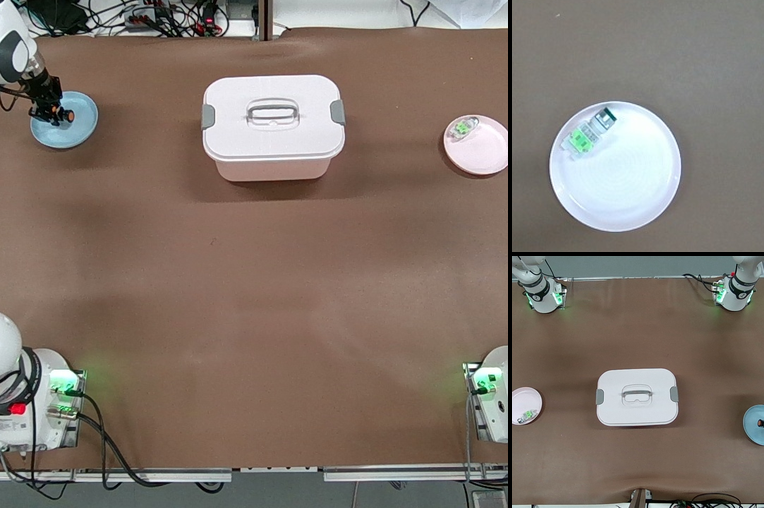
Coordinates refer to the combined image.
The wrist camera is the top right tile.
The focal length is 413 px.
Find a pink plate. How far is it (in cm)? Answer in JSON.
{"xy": [622, 180], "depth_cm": 59.6}
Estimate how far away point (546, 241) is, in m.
0.622
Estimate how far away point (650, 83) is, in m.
0.573
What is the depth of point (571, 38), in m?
0.573
